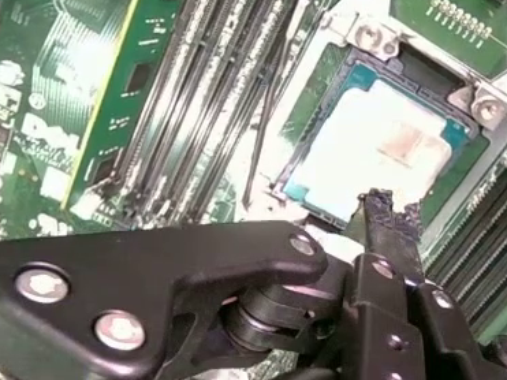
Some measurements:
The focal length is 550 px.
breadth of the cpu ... 43 millimetres
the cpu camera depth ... 184 millimetres
